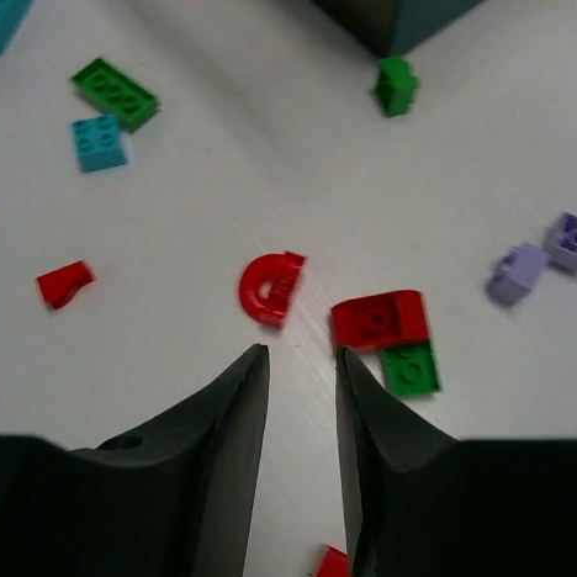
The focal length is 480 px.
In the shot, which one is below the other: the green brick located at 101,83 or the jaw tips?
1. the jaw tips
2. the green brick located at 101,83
1. the jaw tips
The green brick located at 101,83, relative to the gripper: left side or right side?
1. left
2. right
1. left
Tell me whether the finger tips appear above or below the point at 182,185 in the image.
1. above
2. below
2. below
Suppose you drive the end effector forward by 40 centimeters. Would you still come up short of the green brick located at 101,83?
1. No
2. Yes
1. No
